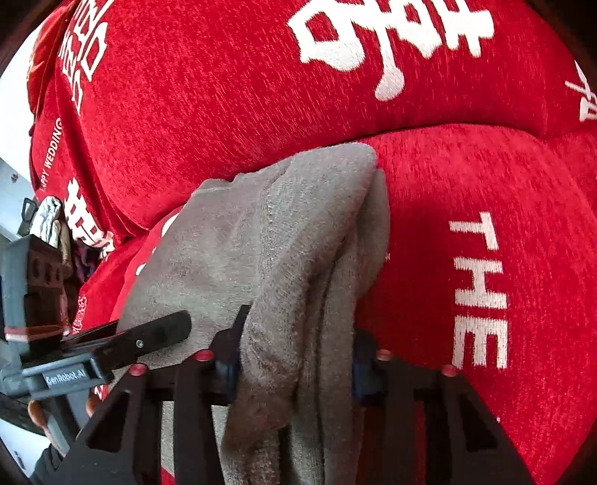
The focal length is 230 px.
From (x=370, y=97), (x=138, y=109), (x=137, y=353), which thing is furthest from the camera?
(x=138, y=109)

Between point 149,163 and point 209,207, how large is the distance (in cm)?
15.1

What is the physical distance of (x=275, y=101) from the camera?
0.560 ft

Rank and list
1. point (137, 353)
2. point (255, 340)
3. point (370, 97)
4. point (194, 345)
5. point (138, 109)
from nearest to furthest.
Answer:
point (255, 340) → point (137, 353) → point (194, 345) → point (370, 97) → point (138, 109)

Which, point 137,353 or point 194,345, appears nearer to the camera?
point 137,353

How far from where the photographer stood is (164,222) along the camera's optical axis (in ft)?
1.248

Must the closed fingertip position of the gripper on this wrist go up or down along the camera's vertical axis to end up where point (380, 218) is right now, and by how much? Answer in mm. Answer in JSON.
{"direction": "up", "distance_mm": 59}

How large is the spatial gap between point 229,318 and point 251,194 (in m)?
0.113

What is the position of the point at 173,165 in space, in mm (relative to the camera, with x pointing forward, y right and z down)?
(253, -155, -116)

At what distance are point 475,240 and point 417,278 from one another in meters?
0.048

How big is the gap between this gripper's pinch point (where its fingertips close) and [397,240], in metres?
0.081

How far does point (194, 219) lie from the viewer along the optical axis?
0.201 metres

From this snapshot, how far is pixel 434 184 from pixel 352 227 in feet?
0.300

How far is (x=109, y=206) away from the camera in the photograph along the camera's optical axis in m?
0.408

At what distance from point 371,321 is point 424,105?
0.185 m

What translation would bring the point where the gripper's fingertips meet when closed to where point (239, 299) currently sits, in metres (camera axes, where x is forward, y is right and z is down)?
(0.011, -0.035, -0.009)

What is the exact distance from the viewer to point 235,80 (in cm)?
15.5

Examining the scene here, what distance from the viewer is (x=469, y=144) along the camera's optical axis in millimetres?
146

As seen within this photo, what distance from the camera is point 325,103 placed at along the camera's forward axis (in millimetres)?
167

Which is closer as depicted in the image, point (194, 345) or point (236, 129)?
point (194, 345)

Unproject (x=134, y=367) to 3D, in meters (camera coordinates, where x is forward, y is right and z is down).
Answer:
(0.066, -0.062, 0.044)

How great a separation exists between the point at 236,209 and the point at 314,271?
0.121 meters

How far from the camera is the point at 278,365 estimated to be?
0.080 metres

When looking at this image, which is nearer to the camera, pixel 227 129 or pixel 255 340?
pixel 255 340

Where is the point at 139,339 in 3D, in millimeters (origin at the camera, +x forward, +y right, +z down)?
(111, -94, 52)

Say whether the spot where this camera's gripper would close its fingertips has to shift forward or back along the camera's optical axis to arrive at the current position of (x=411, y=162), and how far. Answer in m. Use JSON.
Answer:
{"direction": "forward", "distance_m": 0.040}

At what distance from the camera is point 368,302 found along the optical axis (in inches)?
5.03
